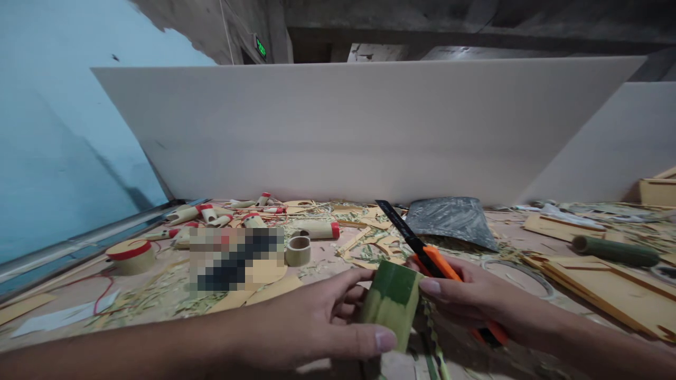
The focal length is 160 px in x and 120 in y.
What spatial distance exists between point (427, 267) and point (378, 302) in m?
0.08

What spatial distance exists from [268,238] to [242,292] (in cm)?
14.0

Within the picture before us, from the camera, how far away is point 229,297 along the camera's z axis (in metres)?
0.23

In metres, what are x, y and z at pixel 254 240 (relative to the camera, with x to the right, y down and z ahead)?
(-0.176, 0.149, 0.360)

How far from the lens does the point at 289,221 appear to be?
46.1 centimetres

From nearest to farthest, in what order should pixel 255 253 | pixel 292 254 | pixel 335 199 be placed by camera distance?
pixel 292 254 → pixel 255 253 → pixel 335 199

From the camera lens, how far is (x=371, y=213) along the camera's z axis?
0.49 meters

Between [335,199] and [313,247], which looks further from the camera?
[335,199]

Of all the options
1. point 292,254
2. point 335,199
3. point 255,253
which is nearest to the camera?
point 292,254

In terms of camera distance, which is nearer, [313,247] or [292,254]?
[292,254]

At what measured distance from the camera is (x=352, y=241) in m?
0.36

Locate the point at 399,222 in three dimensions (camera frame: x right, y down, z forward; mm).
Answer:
(84, 57, 211)

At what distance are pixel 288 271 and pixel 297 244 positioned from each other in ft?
0.20

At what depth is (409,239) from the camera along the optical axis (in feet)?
0.68

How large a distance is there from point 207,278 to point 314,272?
0.572 feet

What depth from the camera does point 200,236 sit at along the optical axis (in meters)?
0.36

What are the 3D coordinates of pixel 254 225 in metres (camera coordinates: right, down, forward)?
(-0.192, 0.114, 0.396)

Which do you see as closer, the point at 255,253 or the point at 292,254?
the point at 292,254

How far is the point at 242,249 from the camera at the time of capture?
1.111 ft

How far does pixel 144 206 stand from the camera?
639 mm

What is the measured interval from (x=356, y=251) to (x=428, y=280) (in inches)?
7.25

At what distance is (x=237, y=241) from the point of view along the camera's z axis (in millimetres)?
356

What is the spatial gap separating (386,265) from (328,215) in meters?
0.32
